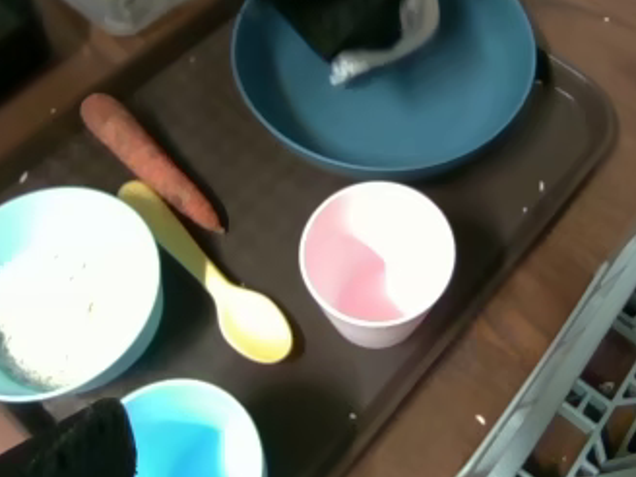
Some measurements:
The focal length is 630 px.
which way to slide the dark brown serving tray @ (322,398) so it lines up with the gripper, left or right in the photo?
right
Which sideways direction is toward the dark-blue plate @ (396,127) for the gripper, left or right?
left
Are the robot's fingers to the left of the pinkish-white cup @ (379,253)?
no
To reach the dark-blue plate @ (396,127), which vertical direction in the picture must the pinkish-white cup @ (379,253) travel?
up
